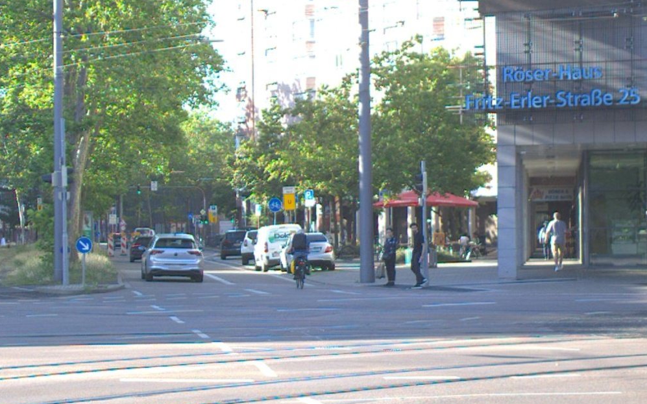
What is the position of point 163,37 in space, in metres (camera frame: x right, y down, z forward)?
(-5.53, -5.65, 76.78)

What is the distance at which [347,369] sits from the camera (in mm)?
24755

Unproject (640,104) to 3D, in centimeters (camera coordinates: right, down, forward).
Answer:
(889, -273, 6275)

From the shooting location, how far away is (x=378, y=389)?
2162 cm

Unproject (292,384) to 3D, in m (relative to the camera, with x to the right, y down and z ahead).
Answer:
(-0.31, 1.84, 22.50)

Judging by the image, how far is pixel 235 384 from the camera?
22601 millimetres

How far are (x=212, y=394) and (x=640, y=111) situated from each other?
1723 inches

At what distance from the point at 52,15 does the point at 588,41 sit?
53.4 ft

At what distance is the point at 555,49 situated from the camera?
64.6m

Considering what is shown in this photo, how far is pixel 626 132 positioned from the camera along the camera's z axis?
2512 inches

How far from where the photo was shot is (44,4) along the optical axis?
68243mm

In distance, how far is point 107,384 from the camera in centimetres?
2229

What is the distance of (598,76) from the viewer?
62.6m

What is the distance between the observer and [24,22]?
219 feet

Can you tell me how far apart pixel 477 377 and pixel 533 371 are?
107cm
